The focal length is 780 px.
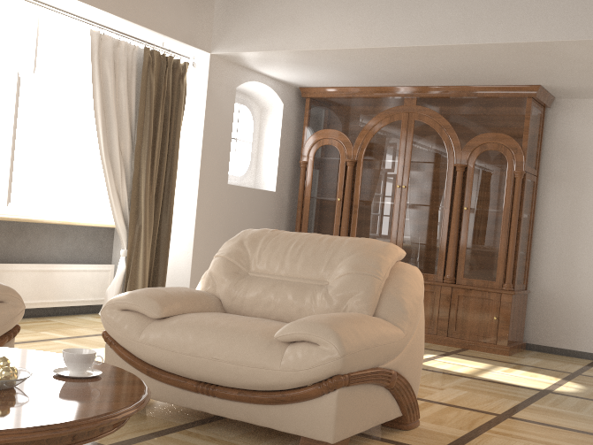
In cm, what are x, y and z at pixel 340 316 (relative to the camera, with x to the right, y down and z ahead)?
(19, 40, 330)

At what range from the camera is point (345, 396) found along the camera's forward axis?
313 centimetres

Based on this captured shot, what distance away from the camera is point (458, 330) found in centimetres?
686

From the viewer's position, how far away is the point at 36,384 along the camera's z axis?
7.50ft

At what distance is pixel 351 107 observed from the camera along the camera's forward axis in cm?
755

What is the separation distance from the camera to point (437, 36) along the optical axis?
561cm

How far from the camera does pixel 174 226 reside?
22.1 feet

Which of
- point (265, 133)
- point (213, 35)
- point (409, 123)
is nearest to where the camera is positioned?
point (213, 35)

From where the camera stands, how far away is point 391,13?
19.0 ft

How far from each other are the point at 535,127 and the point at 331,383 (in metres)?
4.57

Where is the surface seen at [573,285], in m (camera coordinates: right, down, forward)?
(2.47, 0.56, 6.95)

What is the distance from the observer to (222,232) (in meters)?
6.96

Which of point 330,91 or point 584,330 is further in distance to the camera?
point 330,91

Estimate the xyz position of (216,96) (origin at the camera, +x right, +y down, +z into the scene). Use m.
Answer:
(-0.68, -1.07, 6.75)

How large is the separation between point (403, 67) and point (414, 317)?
10.7ft

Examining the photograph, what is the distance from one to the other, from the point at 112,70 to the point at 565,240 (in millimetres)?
4151

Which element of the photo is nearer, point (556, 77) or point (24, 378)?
point (24, 378)

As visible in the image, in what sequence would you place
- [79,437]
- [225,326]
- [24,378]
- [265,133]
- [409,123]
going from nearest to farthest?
[79,437]
[24,378]
[225,326]
[409,123]
[265,133]

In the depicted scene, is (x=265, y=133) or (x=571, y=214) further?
(x=265, y=133)

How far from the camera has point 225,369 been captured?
3286mm

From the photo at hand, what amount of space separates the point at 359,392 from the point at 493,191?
3979 millimetres

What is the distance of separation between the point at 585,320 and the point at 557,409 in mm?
2561

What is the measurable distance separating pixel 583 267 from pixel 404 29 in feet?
9.13
